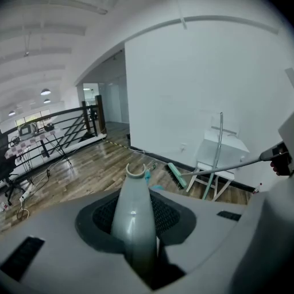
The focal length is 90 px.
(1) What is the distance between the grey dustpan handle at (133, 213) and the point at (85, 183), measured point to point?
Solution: 51.5 inches
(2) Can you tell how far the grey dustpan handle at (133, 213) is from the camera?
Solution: 2.7 inches
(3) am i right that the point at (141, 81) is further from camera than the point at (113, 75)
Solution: No
